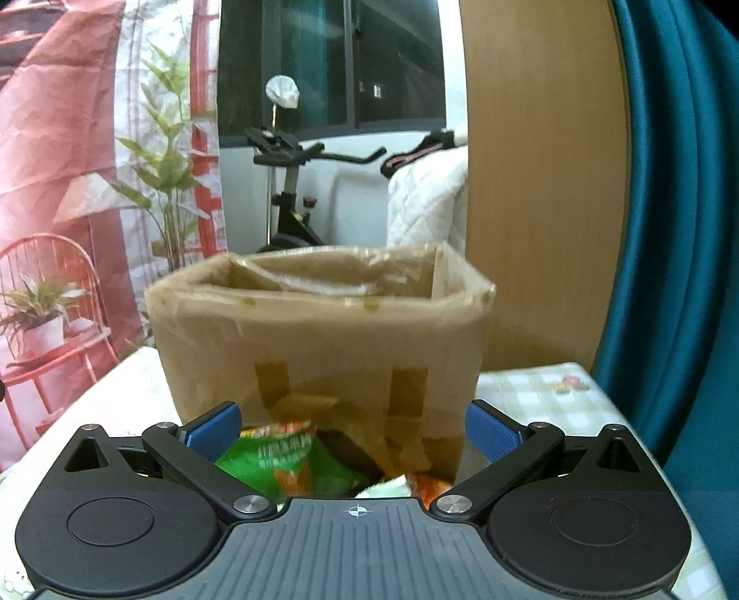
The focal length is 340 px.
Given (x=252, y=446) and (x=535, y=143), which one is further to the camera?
(x=535, y=143)

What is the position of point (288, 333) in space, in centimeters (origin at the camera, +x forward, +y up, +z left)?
(26.8, -0.6, 5.4)

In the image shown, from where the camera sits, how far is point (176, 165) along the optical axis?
95.4 cm

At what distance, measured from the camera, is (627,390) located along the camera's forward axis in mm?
478

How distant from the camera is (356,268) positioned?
0.45 metres

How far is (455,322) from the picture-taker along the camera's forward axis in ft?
0.84

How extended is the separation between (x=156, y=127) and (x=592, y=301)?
1.28 meters

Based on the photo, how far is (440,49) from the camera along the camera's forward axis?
1091 mm

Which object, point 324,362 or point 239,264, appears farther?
point 239,264

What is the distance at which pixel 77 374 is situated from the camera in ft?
2.69

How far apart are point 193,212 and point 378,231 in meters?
0.77

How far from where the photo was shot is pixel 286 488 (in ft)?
0.80

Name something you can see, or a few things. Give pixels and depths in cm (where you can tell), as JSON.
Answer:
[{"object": "wooden panel", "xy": [541, 185], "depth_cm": 51.8}, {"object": "white quilt", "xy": [425, 199], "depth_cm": 80.6}, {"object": "teal curtain", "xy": [684, 231]}, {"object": "green packet", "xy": [287, 462], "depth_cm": 24.1}, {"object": "taped cardboard box", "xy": [324, 333], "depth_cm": 26.4}]

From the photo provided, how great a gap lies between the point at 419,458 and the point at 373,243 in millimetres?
1270

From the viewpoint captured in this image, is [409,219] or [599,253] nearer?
[599,253]

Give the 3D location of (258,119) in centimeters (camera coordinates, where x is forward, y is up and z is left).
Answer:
(167.7, 118.2, 56.5)

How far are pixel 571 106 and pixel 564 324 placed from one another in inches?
16.42

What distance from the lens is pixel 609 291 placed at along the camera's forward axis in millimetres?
508
